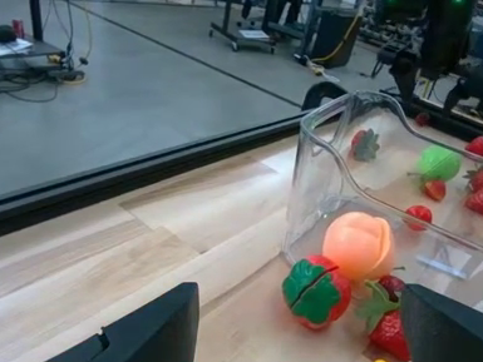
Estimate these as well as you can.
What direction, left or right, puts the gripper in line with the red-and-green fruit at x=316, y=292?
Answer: Should be right.
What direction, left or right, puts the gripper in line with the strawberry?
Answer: Should be right.
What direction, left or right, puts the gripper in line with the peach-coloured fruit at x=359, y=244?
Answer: Should be right.
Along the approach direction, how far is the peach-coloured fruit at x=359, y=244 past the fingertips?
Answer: About 15.9 cm.
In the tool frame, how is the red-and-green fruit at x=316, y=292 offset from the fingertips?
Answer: In the end effector's own frame, reaching the red-and-green fruit at x=316, y=292 takes a move of 2.3 cm to the right, 7.3 cm down and 13.7 cm forward.
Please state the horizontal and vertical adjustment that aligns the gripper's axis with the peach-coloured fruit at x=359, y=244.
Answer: The gripper should go 5.3 cm to the right and 4.8 cm down.
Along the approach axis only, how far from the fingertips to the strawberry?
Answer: Something like 13.7 cm.
